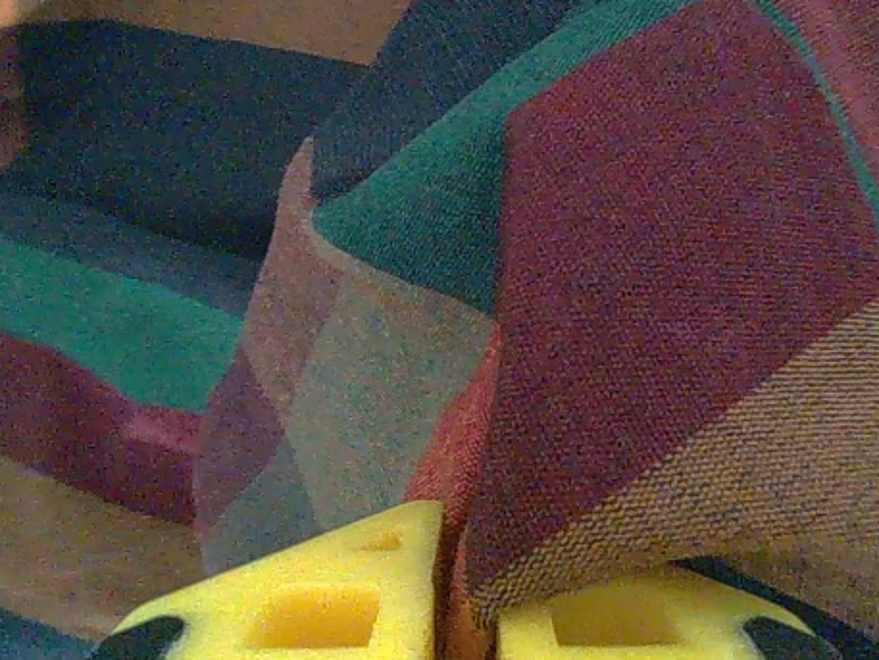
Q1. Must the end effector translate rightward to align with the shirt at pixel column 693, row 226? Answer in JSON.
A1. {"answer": true}

